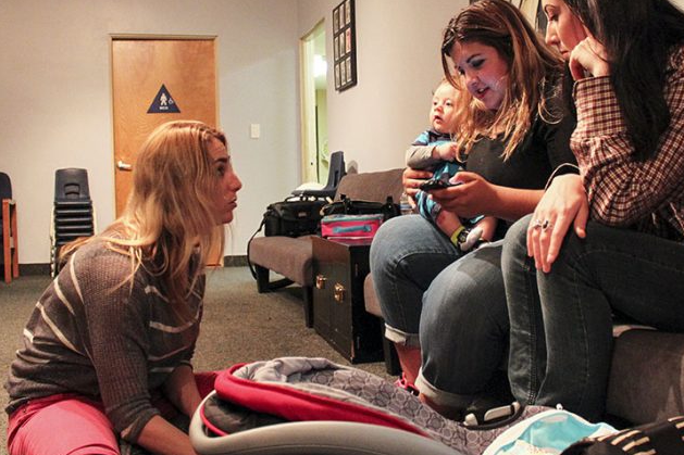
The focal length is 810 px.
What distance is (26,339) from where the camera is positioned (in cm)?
188

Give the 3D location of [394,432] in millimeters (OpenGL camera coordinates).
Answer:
(63, -245, -981)

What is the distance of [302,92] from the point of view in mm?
7251

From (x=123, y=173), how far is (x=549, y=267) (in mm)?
6232

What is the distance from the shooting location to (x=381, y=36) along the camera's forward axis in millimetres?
4893

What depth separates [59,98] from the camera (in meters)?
6.95

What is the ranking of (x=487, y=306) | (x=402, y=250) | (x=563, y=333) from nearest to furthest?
(x=563, y=333), (x=487, y=306), (x=402, y=250)

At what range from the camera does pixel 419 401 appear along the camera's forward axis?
1.37 m

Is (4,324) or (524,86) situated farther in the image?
(4,324)

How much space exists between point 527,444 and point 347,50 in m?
4.72

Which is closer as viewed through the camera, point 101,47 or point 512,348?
point 512,348

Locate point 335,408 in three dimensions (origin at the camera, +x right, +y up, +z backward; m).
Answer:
(-0.01, -0.23, -1.03)

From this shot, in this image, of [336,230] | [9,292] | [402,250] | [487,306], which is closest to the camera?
[487,306]

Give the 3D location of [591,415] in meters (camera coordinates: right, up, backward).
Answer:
(0.42, -0.32, -1.37)

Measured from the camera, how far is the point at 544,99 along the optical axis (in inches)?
74.5

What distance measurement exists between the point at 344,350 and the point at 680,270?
2.03m

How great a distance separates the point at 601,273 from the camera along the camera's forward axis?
4.31 feet

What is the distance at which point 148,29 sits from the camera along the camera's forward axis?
704 centimetres

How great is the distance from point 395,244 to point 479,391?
0.51 meters

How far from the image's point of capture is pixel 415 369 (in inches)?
85.1

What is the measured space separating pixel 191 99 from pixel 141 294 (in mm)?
5661

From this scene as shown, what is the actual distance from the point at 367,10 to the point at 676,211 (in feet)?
13.3

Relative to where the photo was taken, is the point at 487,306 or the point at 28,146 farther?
the point at 28,146
